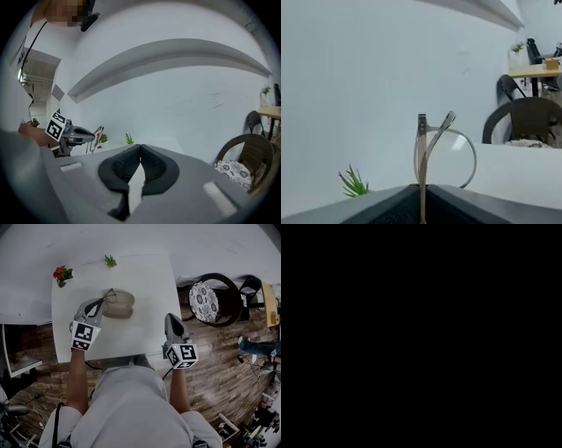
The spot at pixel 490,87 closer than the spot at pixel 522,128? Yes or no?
no
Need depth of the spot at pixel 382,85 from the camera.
48.6 centimetres
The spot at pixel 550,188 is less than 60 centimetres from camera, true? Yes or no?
yes
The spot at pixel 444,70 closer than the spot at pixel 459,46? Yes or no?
yes
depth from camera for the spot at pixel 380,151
47.6 centimetres
